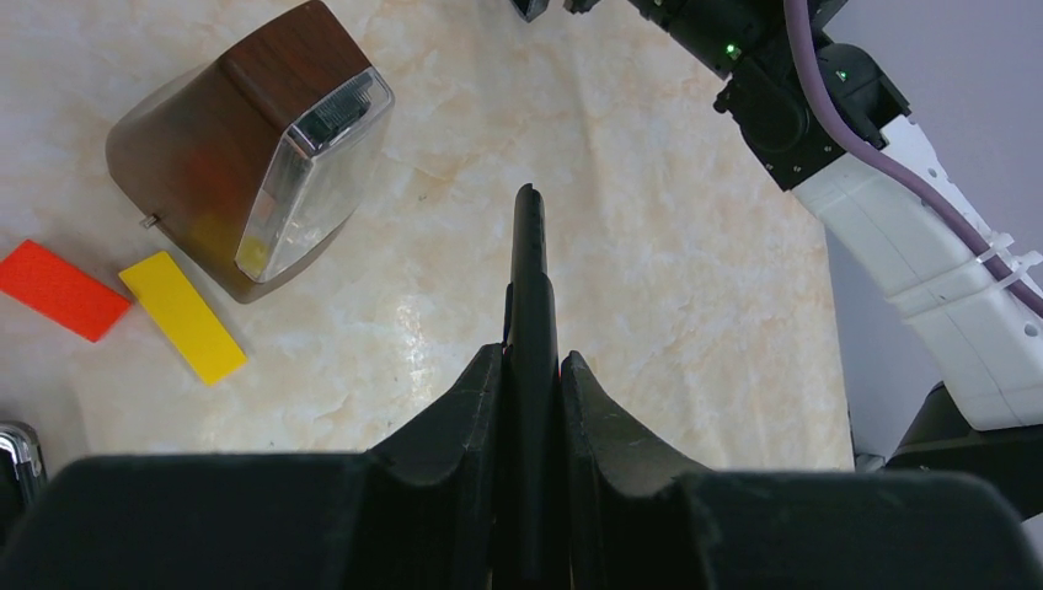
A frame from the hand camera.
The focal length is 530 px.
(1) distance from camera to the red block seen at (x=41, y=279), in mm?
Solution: 248 mm or so.
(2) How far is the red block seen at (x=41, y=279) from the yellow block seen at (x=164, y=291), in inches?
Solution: approx 2.0 in
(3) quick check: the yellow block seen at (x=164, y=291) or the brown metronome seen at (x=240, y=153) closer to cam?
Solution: It's the brown metronome.
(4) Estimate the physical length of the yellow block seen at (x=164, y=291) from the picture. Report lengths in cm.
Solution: It measures roughly 7.5 cm.
